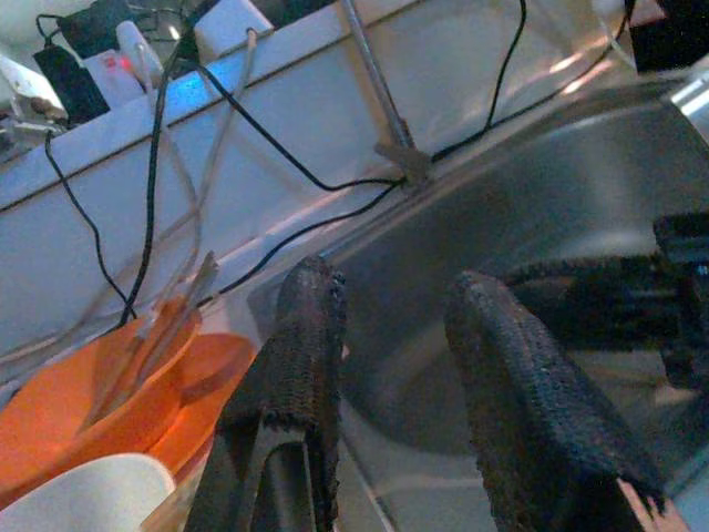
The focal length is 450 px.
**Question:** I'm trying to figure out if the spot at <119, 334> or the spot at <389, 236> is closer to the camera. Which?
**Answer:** The nearer one is the spot at <119, 334>.

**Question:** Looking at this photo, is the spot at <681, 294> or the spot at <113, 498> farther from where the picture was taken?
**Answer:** The spot at <113, 498> is the more distant one.

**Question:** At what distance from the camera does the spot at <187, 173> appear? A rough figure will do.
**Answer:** 489 mm.

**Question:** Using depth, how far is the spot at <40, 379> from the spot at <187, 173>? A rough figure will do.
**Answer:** Best guess: 243 mm.

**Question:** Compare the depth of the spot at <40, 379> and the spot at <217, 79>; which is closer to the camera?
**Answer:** Going with the spot at <40, 379>.

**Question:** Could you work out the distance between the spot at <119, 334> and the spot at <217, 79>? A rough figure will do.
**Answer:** Around 277 mm.

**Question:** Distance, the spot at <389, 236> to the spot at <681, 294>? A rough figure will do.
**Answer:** approx 357 mm

